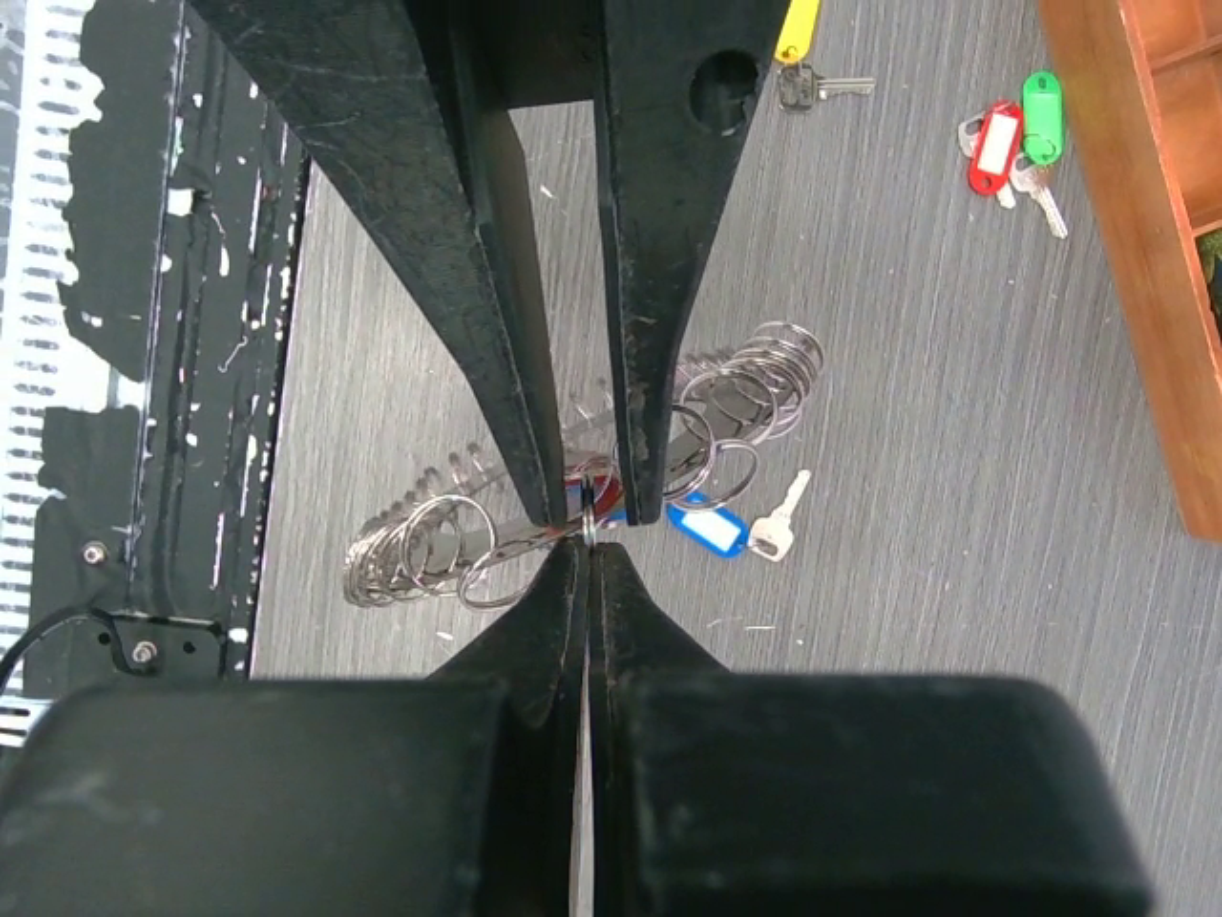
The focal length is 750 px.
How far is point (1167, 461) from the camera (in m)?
0.432
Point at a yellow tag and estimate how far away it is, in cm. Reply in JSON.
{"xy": [799, 42], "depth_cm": 38.2}
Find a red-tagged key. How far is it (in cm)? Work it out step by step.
Pixel: (999, 144)
Edges: (983, 193), (1011, 101)
Size in pixels = sqrt((1011 - 983)^2 + (193 - 101)^2) = 96 px
True size ≈ 4.8 cm
Depth = focal length * true size / size in pixels = 750 * 4.8 / 96 = 37.5 cm
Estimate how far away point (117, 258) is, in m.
0.355
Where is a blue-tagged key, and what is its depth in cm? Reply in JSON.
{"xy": [718, 530], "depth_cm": 40.2}
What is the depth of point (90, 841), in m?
0.031
